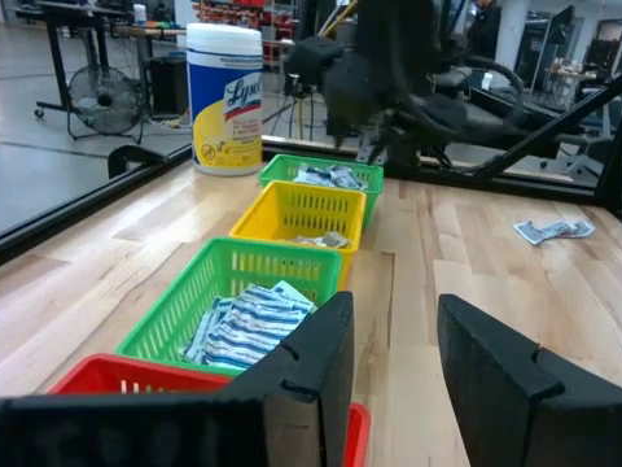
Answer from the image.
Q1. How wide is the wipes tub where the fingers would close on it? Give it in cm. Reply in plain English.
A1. Looks like 10.4 cm.

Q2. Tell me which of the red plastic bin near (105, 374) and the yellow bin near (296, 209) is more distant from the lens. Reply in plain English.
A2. The farther one is the yellow bin.

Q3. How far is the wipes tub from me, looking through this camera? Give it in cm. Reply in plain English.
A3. About 57.8 cm from the camera.

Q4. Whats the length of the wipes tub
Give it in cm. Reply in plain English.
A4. Probably 21.3 cm.

